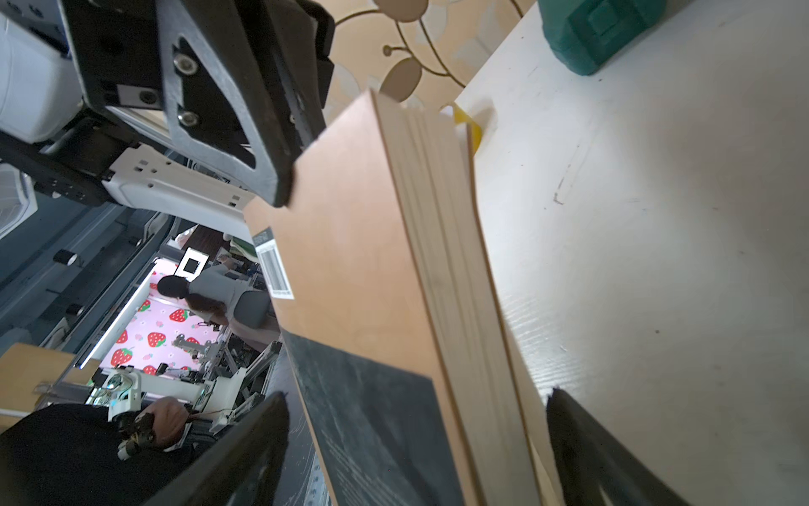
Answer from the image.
What's the distance from my viewpoint to the green case at x=588, y=28, in centimetres? Just the number.

23.3

Give me the depth of the brown book at x=372, y=251. In centimetres, please. Just the number.

8.1

How far sideways must you move the gripper to be aligned with the brown book at x=372, y=251, in centimetres?

1.2 left

